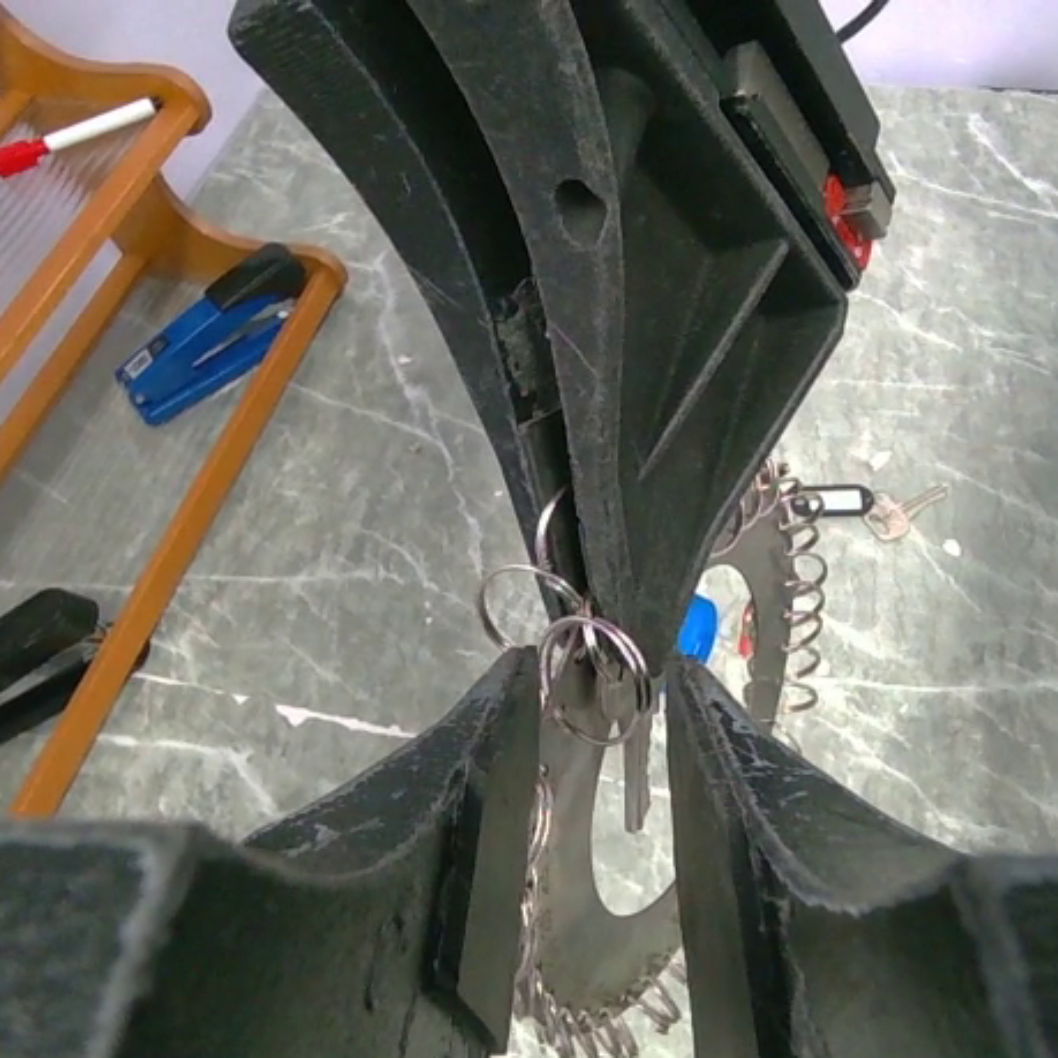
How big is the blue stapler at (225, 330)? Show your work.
Real size ~ 15.0 cm
Opposite edges: (139, 409), (300, 264)
Size in pixels = sqrt((300 - 139)**2 + (409 - 264)**2) = 217 px
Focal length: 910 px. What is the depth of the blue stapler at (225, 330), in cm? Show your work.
Distance from the camera = focal length * real size / size in pixels = 910 * 15.0 / 217 = 62.9 cm
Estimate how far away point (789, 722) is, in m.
0.476
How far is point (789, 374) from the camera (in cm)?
17.1
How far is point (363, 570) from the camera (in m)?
0.555
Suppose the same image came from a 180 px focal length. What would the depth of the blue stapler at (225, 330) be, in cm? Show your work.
Distance from the camera = focal length * real size / size in pixels = 180 * 15.0 / 217 = 12.4 cm
